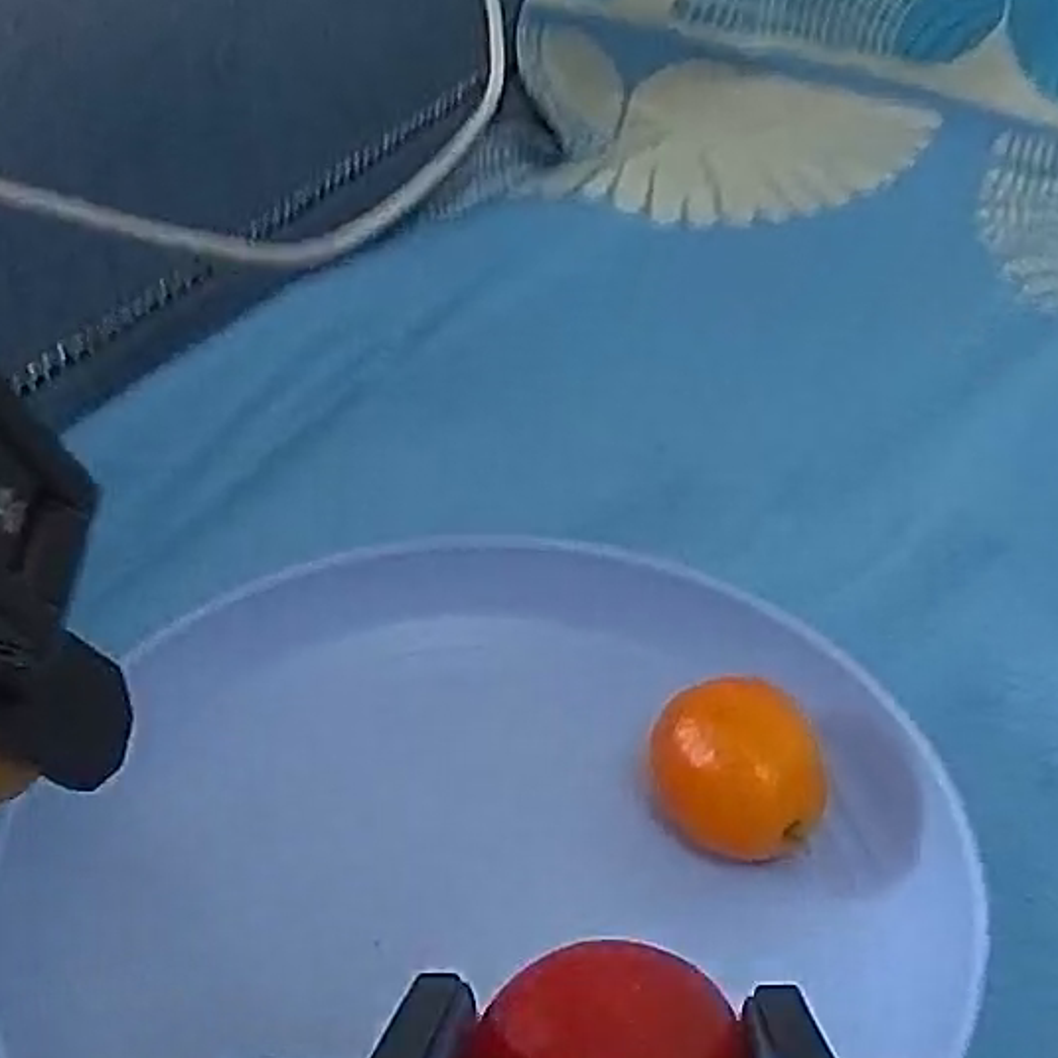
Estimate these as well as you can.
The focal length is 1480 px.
is the round orange @ 729,749 thinner than 0.02 metres across
Yes or no?
=> No
what is distance of the round orange @ 729,749 to the camera
Use meters. Digits only.
=> 0.294
What distance separates the plate @ 389,758 from the camera in meters? Digits only.
=> 0.318
